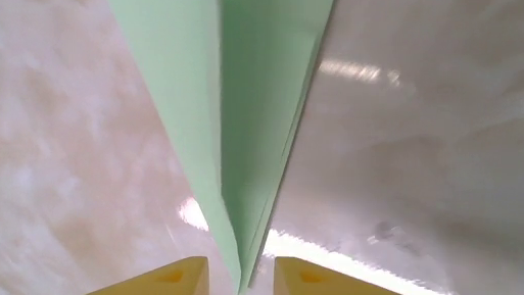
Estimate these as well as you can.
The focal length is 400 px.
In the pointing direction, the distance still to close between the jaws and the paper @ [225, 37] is 0.06 m.
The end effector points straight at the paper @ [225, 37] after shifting 0.01 m to the left and 0.04 m up.
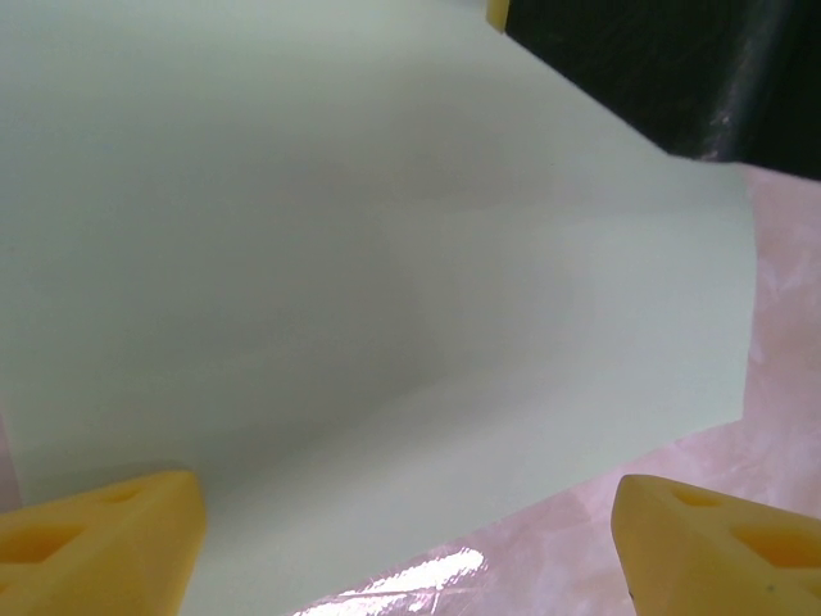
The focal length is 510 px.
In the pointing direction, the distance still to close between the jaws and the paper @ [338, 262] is 0.03 m.
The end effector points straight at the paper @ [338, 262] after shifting 0.01 m to the left and 0.04 m up.
